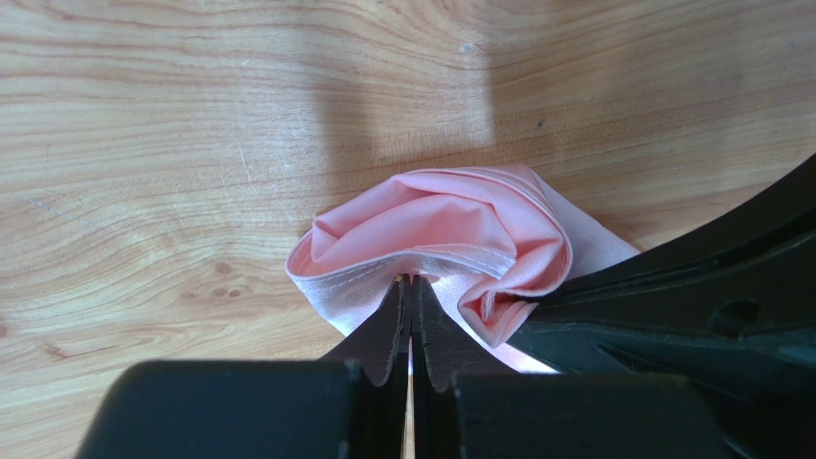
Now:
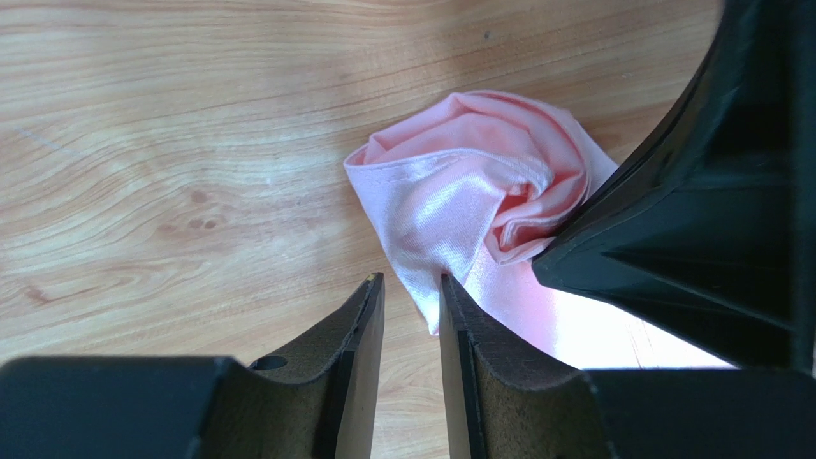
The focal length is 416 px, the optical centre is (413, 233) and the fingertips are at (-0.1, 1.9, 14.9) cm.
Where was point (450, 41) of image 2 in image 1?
[501, 127]
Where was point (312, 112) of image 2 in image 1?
[347, 193]
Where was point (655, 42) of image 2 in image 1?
[714, 136]
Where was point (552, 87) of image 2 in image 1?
[599, 176]
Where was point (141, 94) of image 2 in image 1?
[162, 169]
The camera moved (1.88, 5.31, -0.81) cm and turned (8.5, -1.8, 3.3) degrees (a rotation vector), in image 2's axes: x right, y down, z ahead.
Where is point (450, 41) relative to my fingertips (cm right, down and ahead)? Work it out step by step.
In image 1: (501, 127)
Lens distortion: small
With the camera's turn undone = (501, 127) rotated by (-8.5, 1.8, -3.3) degrees = (508, 185)
Shift in y = 185 - 41 = 144 px
Pixels from centre = 185 - 233 = -48 px
Depth = (focal length * move down - pixels from centre * move ahead) / shift = (416 * 5.31 - (-48) * (-0.81)) / 144 = (2208.96 - 38.88) / 144 = 2170.08 / 144 = 15.1 cm
Right of the camera = (x - centre x) * depth / focal length = (450 - 413) * 15.1 / 416 = 1.3 cm
Down from the camera = (y - centre y) * depth / focal length = (41 - 233) * 15.1 / 416 = -7.0 cm
From the fingertips = (right, down, depth) - fingertips = (1.3, -7.0, 15.1) - (-0.1, 1.9, 14.9) = (1.4, -8.9, 0.2) cm
Between the fingers? no
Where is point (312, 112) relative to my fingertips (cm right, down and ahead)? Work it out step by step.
In image 1: (347, 193)
Lens distortion: small
With the camera's turn undone = (347, 193) rotated by (-8.5, 1.8, -3.3) degrees = (360, 258)
Shift in y = 258 - 112 = 146 px
Pixels from centre = 258 - 233 = 25 px
Depth = (focal length * move down - pixels from centre * move ahead) / shift = (416 * 5.31 - 25 * (-0.81)) / 146 = (2208.96 - (-20.25)) / 146 = 2229.21 / 146 = 15.3 cm
Right of the camera = (x - centre x) * depth / focal length = (312 - 413) * 15.3 / 416 = -3.7 cm
Down from the camera = (y - centre y) * depth / focal length = (112 - 233) * 15.3 / 416 = -4.5 cm
From the fingertips = (right, down, depth) - fingertips = (-3.7, -4.5, 15.3) - (-0.1, 1.9, 14.9) = (-3.6, -6.4, 0.4) cm
Between the fingers? no
